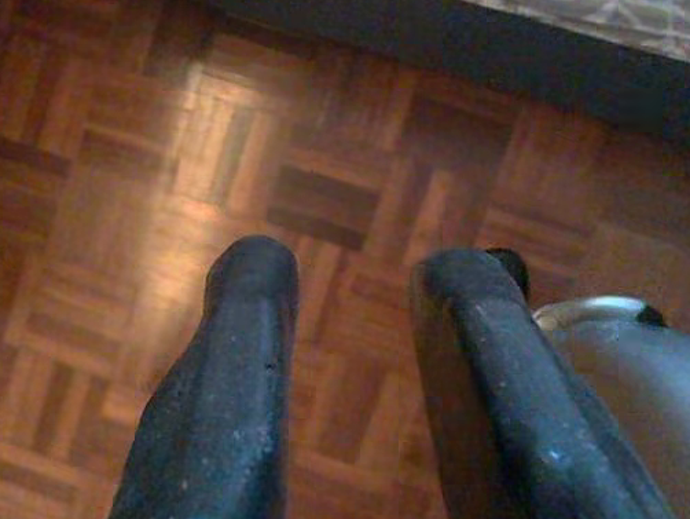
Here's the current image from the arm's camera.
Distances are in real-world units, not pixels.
1. If I drew a straight line from the point at (252, 171) to the point at (370, 103), how long would it be?
6.6 inches
2. I want to know how far the point at (620, 182) is from the camera.
26.3 inches
3. If I'm looking through this camera, how far away is the point at (370, 103)?
26.2 inches
4. If you stretched a string from the point at (620, 182) straight to the point at (74, 402), how long would it be?
29.3 inches
5. what depth is the point at (252, 171) at
26.7 inches
6. depth from camera for the point at (342, 295)
27.0 inches
7. Is the camera more than 54 inches away from the point at (580, 179)?
No
